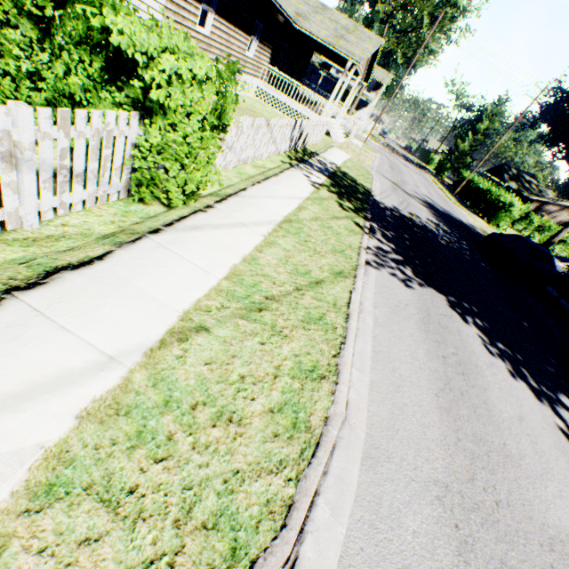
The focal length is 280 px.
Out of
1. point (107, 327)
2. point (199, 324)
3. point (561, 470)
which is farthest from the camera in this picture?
point (561, 470)

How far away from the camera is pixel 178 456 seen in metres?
2.15

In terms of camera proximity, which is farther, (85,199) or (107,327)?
(85,199)

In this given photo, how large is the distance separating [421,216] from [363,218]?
7587 mm

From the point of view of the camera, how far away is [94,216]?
3820 millimetres

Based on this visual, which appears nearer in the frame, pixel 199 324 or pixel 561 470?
pixel 199 324

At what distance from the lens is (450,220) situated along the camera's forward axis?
18.9 metres

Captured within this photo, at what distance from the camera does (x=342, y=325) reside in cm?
436

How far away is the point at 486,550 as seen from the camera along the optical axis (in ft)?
9.26

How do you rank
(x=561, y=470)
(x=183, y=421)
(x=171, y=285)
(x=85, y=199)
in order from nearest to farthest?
(x=183, y=421) → (x=171, y=285) → (x=85, y=199) → (x=561, y=470)

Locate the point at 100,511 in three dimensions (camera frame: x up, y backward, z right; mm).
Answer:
(-1406, -1761, -1136)

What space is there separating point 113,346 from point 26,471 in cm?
100

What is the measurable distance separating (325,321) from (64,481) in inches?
128

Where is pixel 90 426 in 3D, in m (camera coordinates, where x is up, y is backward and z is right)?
(-1.02, -2.05, -1.40)

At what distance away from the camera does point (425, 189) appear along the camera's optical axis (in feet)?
85.4

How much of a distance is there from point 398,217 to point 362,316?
8.90 meters

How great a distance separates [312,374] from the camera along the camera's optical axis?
336 cm

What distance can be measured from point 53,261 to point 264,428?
8.83 feet

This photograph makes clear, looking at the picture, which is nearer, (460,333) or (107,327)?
(107,327)

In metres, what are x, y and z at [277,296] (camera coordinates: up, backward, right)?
(-0.18, -4.17, -0.10)

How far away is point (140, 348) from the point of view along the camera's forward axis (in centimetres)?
264

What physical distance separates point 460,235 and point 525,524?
1585 centimetres

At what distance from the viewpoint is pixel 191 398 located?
2.52m
